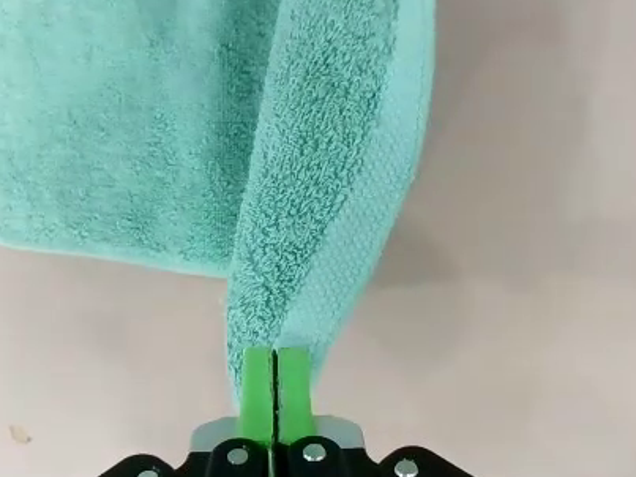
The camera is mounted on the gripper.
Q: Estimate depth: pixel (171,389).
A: It's roughly 30.5cm from the lens.
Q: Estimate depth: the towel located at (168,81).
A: It's roughly 24.7cm from the lens.
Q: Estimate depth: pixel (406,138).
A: It's roughly 15.3cm from the lens.
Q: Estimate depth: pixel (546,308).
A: It's roughly 24.9cm from the lens.
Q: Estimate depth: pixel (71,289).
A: It's roughly 29.7cm from the lens.
